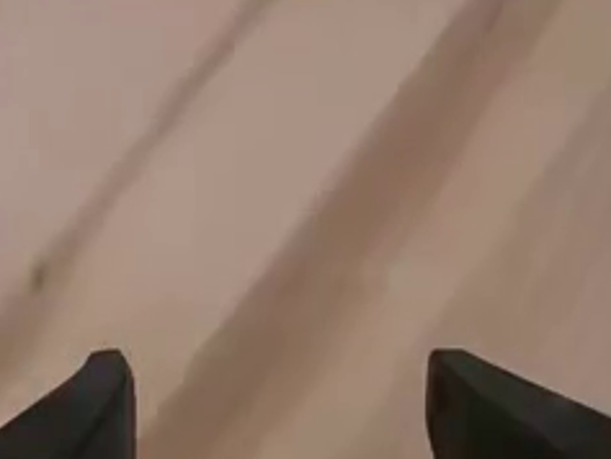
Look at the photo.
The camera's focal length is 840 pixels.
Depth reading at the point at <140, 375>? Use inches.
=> 8.3 in
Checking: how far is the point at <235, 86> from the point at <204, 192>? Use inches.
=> 1.2 in
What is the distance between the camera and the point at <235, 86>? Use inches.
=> 8.8 in
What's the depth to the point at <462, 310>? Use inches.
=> 9.4 in
